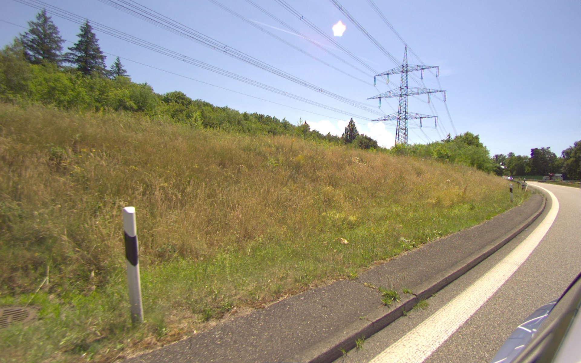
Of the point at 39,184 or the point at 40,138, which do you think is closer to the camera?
the point at 39,184

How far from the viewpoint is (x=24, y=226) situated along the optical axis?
4385 millimetres

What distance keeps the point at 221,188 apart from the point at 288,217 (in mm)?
1797

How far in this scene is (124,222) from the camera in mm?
4978

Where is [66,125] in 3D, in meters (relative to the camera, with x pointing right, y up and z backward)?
(-5.01, 1.16, -6.83)

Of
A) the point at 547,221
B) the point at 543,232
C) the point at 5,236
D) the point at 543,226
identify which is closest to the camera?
the point at 5,236

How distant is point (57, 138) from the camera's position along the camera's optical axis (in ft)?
20.6

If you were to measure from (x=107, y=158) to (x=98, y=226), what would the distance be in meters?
2.34

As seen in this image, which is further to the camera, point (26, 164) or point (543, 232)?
point (543, 232)

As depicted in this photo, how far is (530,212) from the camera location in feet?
39.0

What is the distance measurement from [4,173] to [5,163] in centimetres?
38

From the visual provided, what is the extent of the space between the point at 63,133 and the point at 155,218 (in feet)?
11.0

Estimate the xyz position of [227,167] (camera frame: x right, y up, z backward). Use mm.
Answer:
(-1622, 279, -8178)

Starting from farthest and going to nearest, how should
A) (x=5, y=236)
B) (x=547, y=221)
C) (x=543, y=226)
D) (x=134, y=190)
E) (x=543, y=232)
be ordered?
(x=547, y=221) > (x=543, y=226) > (x=543, y=232) > (x=134, y=190) > (x=5, y=236)

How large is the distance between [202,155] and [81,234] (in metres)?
3.83

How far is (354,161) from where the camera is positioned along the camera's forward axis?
41.7 feet

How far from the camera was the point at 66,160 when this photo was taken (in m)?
5.61

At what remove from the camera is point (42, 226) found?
14.6 ft

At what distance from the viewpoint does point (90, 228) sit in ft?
14.8

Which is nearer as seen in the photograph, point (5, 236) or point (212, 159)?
point (5, 236)

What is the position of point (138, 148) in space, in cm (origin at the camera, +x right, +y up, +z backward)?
(-361, 70, -731)

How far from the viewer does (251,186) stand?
7638mm

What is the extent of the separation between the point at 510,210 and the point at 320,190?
29.1 feet
